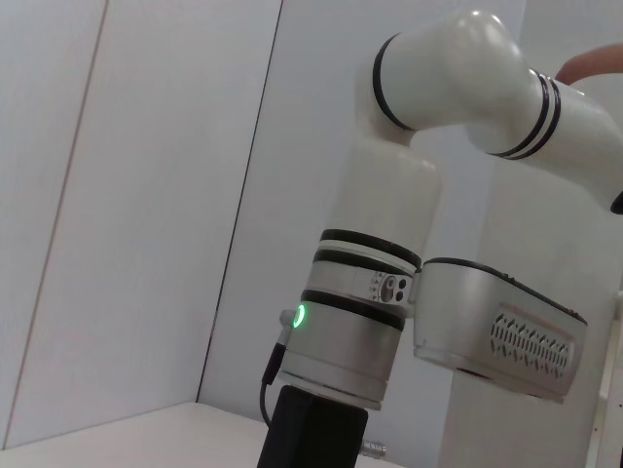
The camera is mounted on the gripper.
**Question:** Which is nearest the camera out of the point at [247, 103] and the point at [18, 197]?
**Answer:** The point at [18, 197]

**Question:** Tell me the distance from the viewpoint to the point at [188, 225].
**Answer:** About 34.2 inches

**Question:** Quick one: the point at [36, 210] nearer the lens than the point at [261, 54]? (Y/N)
**Answer:** Y

**Question:** 50 inches — is the point at [244, 48] closer than that to the camera? (Y/N)
**Answer:** Y

**Question:** Give me the range from the camera to the point at [312, 150].
**Answer:** About 39.2 inches

**Question:** What's the as-the-crow-flies distance from the point at [247, 103] to the point at [312, 150]?
**Answer:** About 5.2 inches

